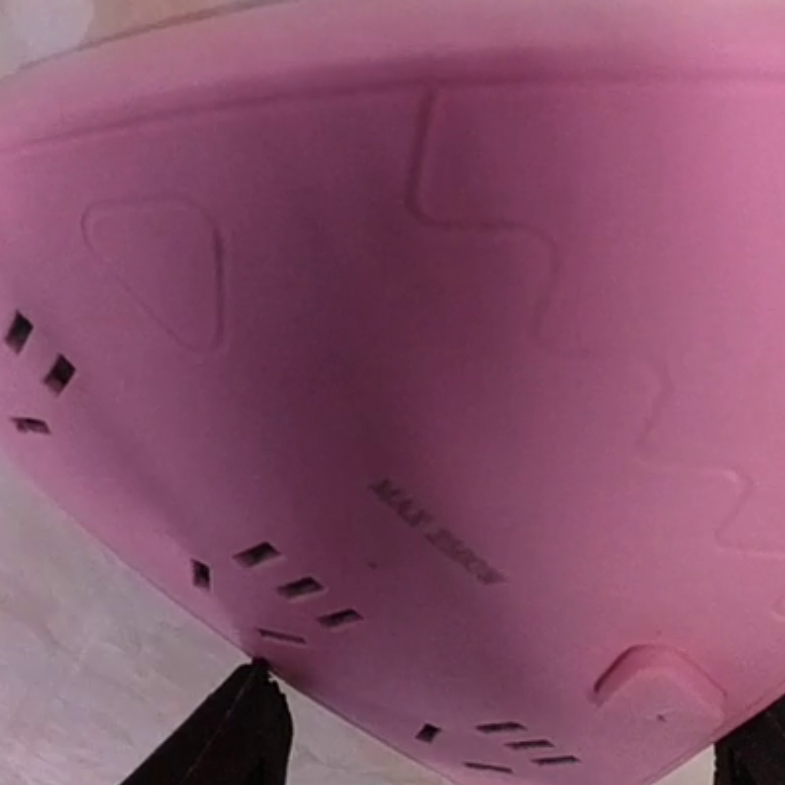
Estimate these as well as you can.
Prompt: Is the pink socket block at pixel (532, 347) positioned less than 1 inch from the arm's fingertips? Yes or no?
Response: No

